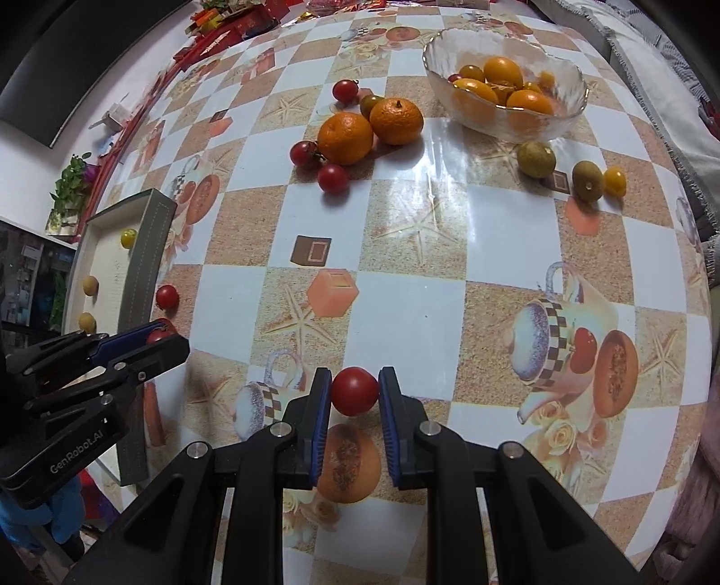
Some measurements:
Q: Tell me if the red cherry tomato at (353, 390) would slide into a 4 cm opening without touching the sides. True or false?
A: true
